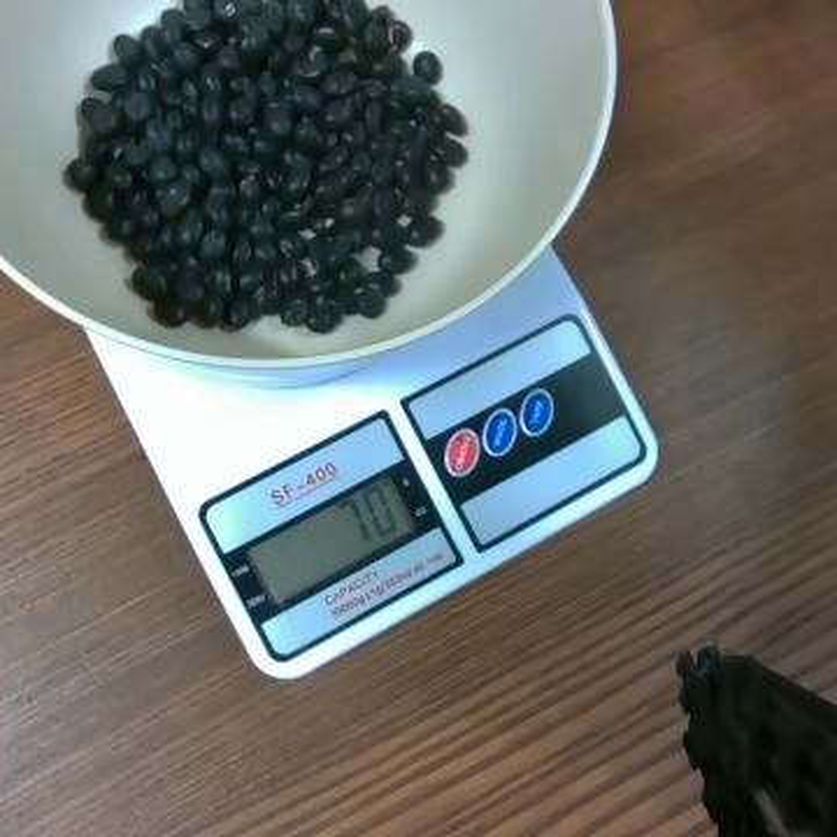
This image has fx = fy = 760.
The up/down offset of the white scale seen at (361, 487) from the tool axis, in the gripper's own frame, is 53 mm down.
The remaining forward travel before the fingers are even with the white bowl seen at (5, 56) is 154 mm.
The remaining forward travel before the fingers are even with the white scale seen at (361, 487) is 137 mm.
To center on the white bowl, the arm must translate left.
